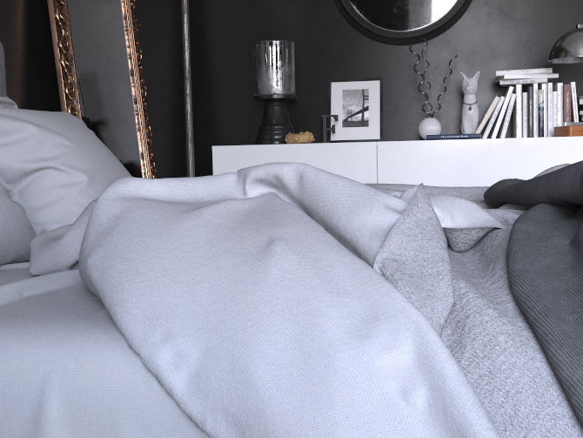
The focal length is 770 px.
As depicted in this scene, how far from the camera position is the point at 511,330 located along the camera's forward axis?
1.00m

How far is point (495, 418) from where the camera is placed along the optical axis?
0.94 meters

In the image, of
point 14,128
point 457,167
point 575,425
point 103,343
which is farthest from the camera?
point 457,167

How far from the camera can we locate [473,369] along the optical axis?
0.98 metres

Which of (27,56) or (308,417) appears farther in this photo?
(27,56)

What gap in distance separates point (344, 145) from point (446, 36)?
1.09 meters

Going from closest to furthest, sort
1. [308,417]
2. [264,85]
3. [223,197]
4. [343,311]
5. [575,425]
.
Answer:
[575,425]
[308,417]
[343,311]
[223,197]
[264,85]

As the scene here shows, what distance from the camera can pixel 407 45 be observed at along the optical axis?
15.5 feet

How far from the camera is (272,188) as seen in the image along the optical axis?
4.85 ft

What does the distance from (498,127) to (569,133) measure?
0.46m

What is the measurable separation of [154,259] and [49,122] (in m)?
1.26

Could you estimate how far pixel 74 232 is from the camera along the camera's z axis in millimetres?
1558

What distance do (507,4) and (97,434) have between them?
4.15 m

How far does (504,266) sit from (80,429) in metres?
0.67

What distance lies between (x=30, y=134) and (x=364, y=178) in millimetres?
2309

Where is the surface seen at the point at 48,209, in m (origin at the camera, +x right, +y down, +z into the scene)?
(-0.67, -0.03, 2.14)

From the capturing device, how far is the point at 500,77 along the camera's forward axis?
437 centimetres

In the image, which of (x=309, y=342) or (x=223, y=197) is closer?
(x=309, y=342)

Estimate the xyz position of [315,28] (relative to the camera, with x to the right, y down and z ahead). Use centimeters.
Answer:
(15, -120, 483)

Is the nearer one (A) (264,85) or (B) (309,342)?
(B) (309,342)

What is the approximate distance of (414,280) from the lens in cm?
109

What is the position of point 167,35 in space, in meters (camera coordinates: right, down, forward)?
(-0.80, -1.19, 5.01)

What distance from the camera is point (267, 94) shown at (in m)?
4.62
